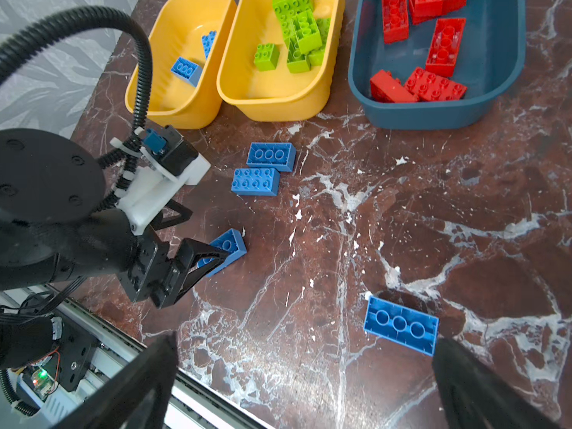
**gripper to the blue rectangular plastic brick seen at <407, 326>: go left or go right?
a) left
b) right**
b) right

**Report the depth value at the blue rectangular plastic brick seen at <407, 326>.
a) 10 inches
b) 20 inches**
a) 10 inches

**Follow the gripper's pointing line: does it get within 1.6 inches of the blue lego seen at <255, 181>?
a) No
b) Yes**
a) No

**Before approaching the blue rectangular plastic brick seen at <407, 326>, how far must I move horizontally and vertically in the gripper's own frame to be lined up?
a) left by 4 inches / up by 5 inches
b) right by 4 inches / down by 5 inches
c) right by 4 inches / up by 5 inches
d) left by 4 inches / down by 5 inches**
b) right by 4 inches / down by 5 inches

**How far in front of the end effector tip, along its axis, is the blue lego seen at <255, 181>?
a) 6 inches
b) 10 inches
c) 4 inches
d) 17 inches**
b) 10 inches

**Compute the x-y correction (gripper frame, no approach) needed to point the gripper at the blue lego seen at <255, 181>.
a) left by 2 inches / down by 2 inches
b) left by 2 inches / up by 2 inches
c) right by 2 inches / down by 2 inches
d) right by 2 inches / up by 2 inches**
a) left by 2 inches / down by 2 inches

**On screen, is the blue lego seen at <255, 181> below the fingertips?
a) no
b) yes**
a) no

